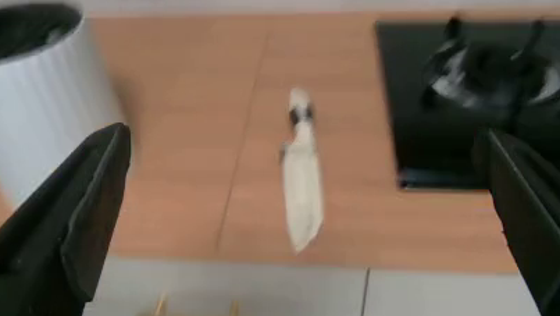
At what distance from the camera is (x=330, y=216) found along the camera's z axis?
48.0cm

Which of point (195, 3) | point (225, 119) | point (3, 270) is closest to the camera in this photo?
point (3, 270)

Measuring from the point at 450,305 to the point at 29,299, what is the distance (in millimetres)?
517

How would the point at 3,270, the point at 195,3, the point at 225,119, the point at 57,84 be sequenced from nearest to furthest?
the point at 3,270 < the point at 57,84 < the point at 225,119 < the point at 195,3

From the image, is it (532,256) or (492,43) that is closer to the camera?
(532,256)

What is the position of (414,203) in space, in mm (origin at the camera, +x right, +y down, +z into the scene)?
(144, 49, 489)

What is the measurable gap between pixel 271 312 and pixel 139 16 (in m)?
0.66

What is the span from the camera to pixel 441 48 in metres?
0.73

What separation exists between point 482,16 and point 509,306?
553 millimetres

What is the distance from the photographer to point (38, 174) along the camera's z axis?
0.45 meters

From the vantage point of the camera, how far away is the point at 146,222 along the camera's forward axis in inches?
18.91

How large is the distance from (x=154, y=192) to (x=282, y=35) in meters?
0.42

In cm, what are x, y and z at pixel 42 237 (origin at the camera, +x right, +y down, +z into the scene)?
(-4.5, 1.5, 8.4)

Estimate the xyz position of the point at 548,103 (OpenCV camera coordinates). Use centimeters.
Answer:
(36.2, -7.4, 61.4)

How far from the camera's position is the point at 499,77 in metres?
0.64

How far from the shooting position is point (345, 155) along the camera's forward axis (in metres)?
0.55

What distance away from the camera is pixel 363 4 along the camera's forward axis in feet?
2.87

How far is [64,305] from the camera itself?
8.6cm

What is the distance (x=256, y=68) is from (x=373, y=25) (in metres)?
0.25

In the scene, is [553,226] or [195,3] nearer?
[553,226]

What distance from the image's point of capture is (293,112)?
2.018 ft

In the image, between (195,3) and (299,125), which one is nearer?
(299,125)

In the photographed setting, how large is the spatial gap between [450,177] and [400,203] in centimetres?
7.5
